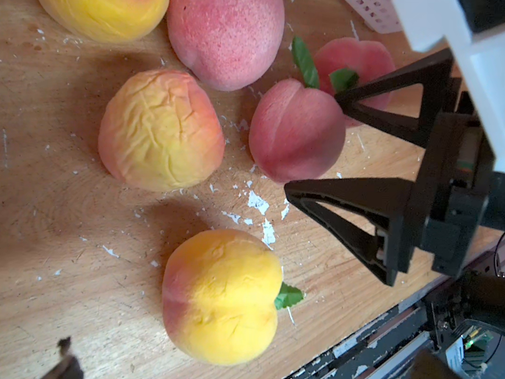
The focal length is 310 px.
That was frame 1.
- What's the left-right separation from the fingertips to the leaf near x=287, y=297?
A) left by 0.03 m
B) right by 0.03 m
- B
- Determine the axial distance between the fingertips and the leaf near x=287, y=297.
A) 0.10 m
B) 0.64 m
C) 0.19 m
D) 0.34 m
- A
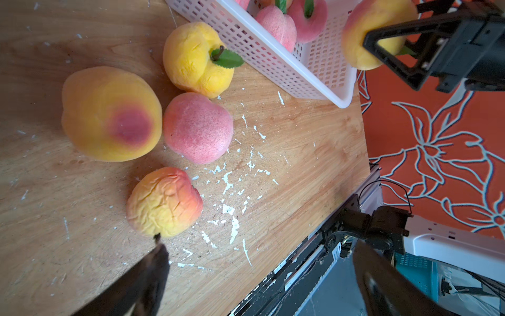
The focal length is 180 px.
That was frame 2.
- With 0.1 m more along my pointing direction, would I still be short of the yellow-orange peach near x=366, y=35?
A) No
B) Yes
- B
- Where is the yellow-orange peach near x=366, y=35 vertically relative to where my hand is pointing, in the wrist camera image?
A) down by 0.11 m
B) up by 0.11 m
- B
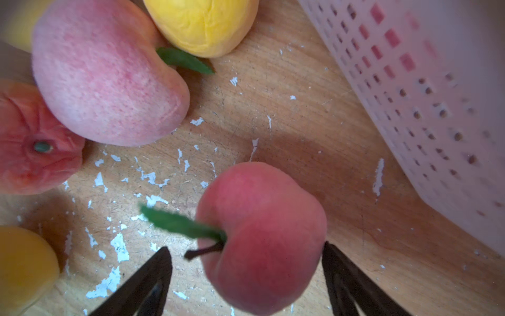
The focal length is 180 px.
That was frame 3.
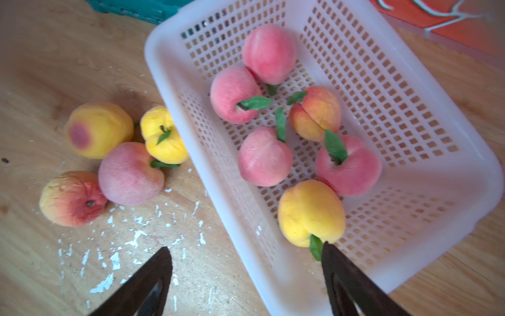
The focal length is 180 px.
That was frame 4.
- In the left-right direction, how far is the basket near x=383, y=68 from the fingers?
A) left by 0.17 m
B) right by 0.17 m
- B
